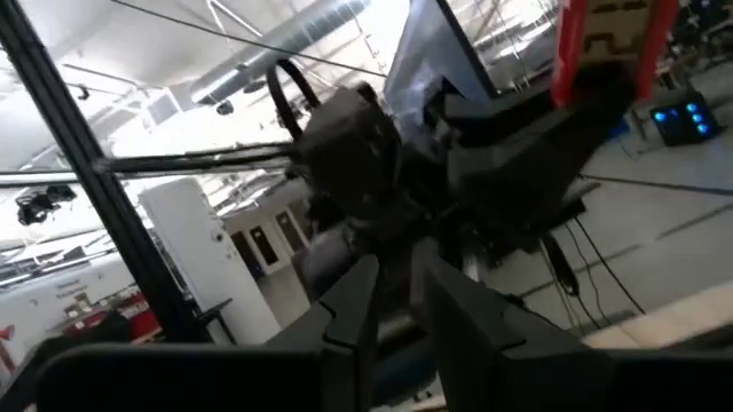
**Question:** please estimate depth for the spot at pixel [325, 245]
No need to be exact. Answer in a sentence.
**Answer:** The spot at pixel [325, 245] is at a depth of 25 cm.

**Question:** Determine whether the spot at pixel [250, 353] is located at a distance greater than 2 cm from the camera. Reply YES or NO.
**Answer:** YES

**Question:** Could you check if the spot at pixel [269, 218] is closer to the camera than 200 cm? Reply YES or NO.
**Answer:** NO

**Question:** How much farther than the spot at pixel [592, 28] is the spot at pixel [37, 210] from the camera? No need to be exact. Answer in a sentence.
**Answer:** The spot at pixel [37, 210] sits deeper in the scene than the spot at pixel [592, 28], by 386 cm.

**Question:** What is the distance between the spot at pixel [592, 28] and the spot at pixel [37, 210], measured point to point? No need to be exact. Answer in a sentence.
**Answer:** The real-world distance between the spot at pixel [592, 28] and the spot at pixel [37, 210] is approximately 532 cm.

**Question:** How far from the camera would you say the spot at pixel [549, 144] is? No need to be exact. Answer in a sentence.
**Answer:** The camera sees the spot at pixel [549, 144] at a depth of 16 cm.

